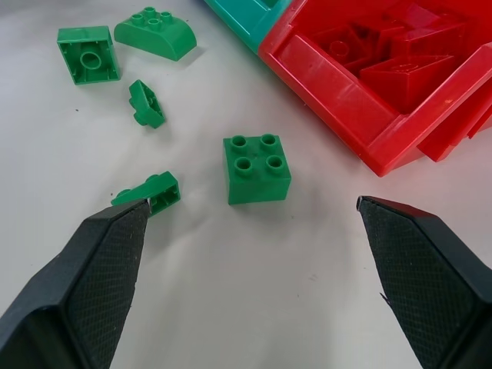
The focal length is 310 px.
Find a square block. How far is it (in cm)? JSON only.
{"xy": [257, 167], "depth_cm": 15.3}
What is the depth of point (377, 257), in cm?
9.1
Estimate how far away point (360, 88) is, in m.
0.16
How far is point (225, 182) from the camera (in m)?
0.17
